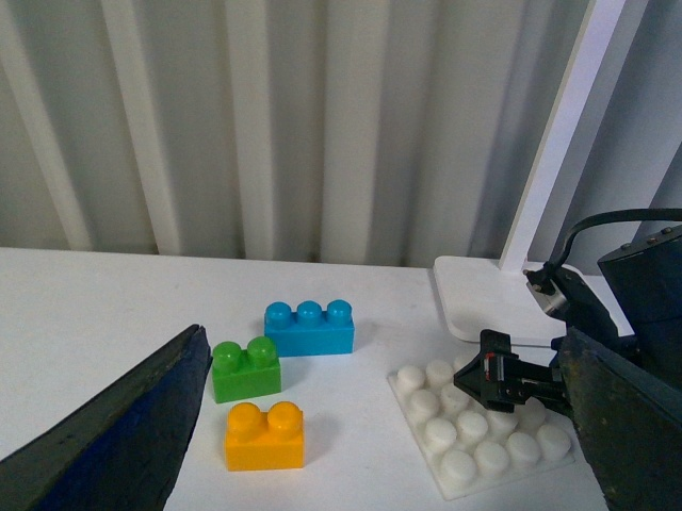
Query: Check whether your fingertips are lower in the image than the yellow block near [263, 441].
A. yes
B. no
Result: B
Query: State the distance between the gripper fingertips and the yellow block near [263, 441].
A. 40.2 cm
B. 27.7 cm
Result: B
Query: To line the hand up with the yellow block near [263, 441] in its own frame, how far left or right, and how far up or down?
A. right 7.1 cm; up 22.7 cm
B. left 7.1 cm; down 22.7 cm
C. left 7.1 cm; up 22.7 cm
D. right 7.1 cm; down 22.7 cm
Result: B
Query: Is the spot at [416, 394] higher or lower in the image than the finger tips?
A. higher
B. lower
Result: B
